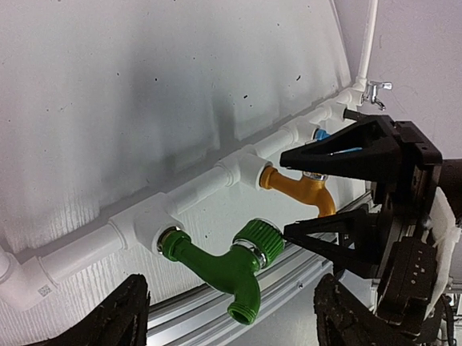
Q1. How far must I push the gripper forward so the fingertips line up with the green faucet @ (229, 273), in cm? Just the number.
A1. 6.3

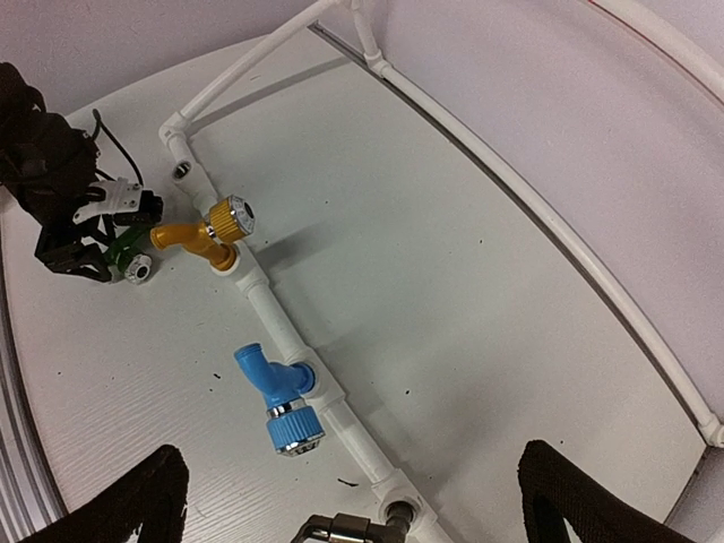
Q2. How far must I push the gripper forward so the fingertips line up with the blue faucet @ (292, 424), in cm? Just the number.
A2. 12.0

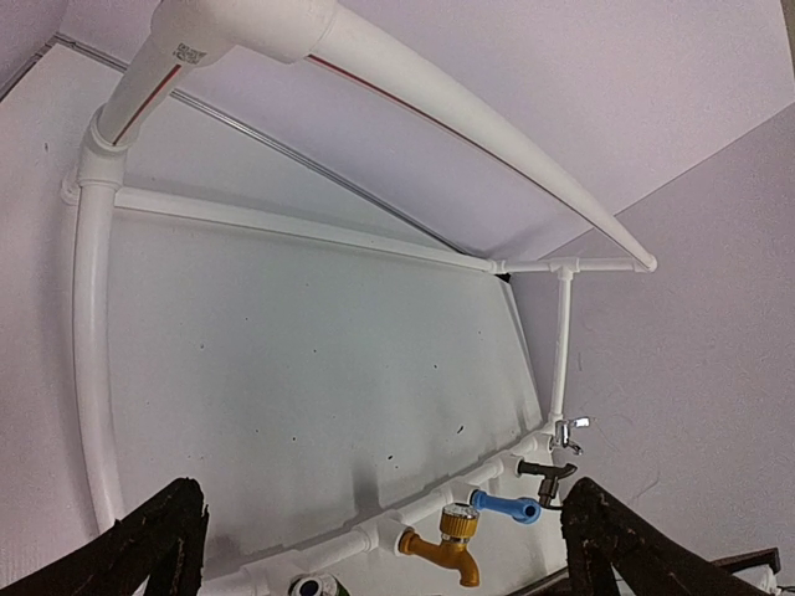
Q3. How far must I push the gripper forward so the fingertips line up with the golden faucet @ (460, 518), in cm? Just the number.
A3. 17.5

